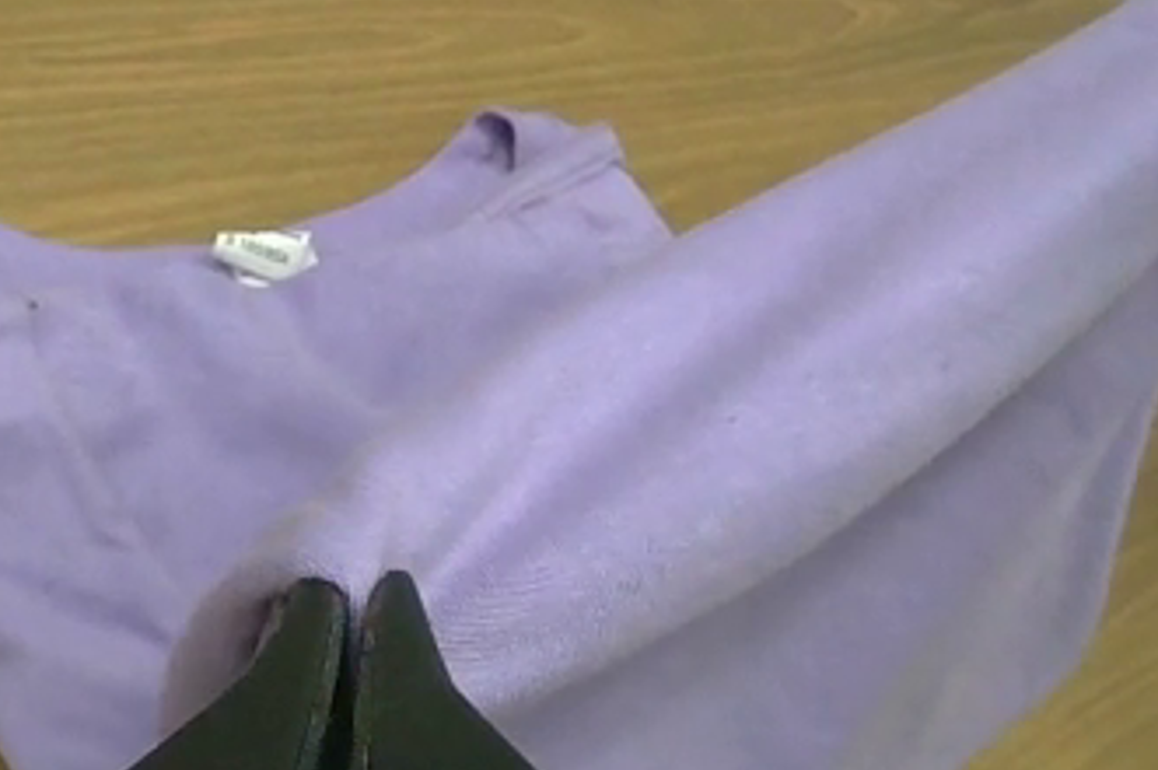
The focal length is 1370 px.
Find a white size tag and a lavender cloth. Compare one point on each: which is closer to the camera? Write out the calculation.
White size tag: pixel (264, 257), depth ≈ 37.1 cm
Lavender cloth: pixel (764, 533), depth ≈ 16.8 cm
Compare the depths: 16.8 < 37.1
Closer to the camera: lavender cloth
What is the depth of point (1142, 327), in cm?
24.2
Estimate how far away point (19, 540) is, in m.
0.30
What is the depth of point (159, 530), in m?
0.32
